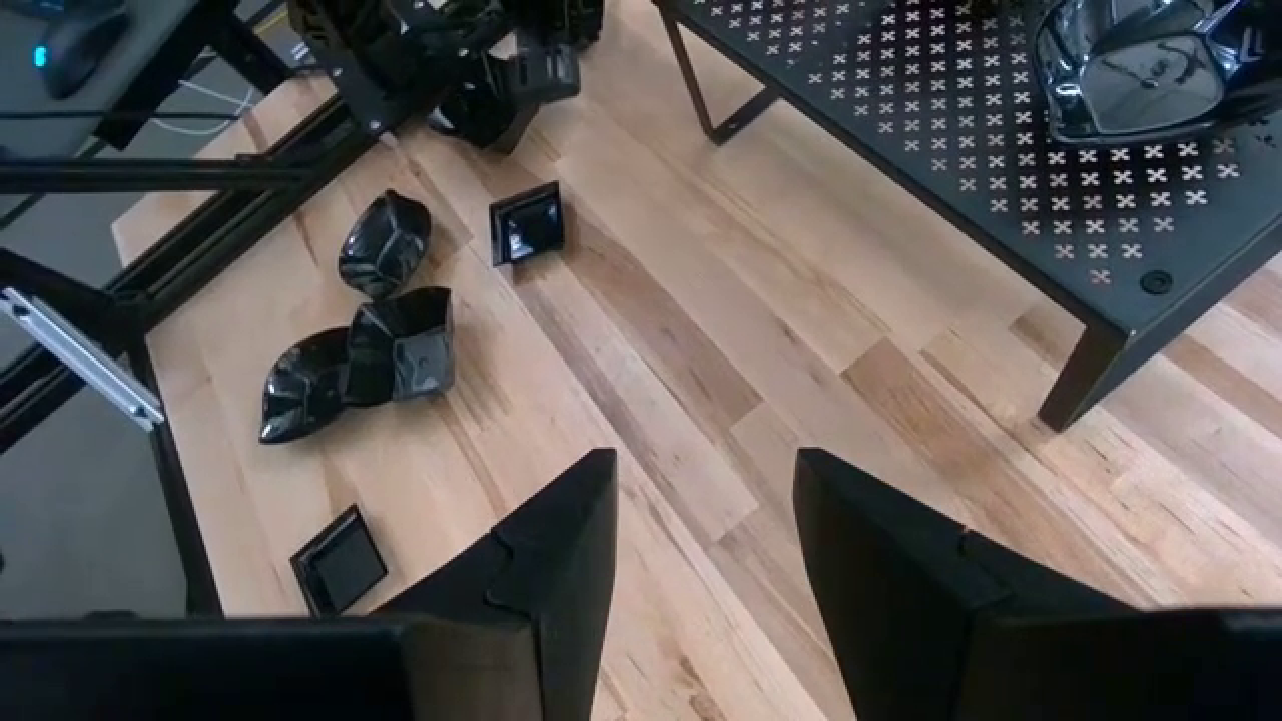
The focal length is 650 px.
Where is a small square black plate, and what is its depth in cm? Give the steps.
Location: (341, 567)
Edge pixels: (304, 594), (372, 537)
Span in the image = √((372 − 304)² + (594 − 537)²) = 89 px
Actual span ≈ 5.9 cm
Depth = focal length × actual span / span in the image = 650 × 5.9 / 89 = 43.1 cm
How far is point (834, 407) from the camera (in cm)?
39.6
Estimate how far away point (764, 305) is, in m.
0.44
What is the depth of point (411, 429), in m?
0.49
